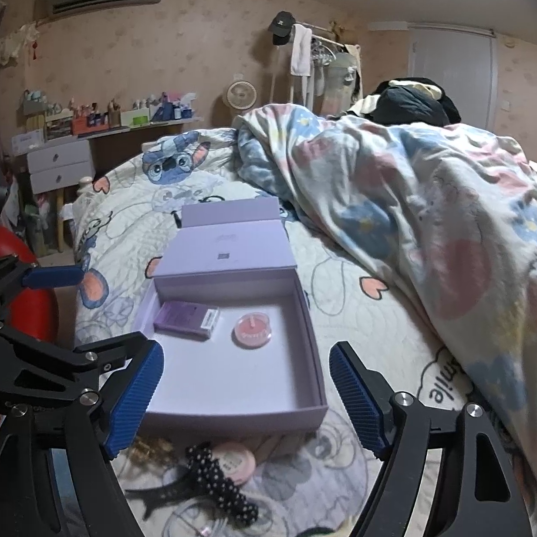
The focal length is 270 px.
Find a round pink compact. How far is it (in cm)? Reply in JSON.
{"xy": [252, 331], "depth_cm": 35.8}
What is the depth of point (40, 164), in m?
1.082
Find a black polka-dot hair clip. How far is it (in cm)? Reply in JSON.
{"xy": [217, 483], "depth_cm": 18.7}
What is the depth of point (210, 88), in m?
1.663
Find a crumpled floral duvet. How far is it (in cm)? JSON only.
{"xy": [448, 234], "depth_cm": 32.3}
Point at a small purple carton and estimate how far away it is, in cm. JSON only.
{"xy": [187, 317], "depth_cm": 37.8}
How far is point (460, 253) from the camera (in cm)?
29.7
